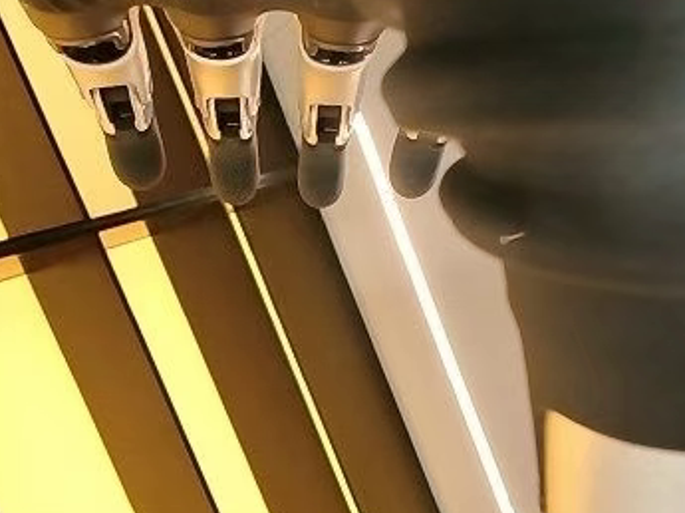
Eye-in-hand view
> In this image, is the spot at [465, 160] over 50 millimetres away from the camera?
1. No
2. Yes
2
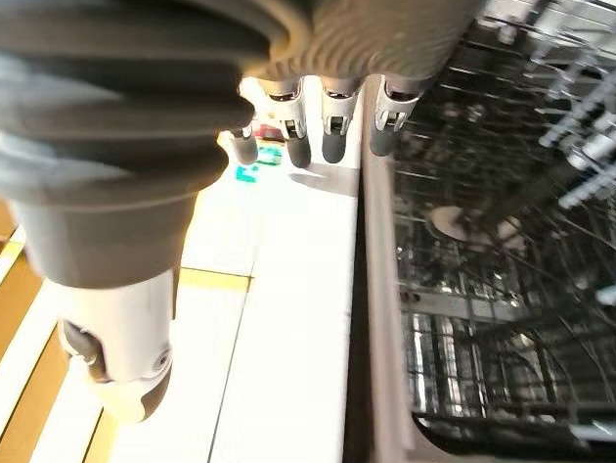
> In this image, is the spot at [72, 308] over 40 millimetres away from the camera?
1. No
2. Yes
2
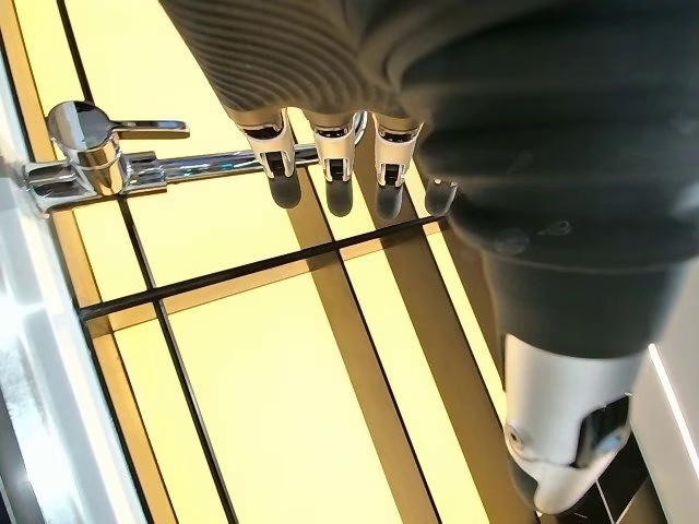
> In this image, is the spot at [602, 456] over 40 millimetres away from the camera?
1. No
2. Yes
2
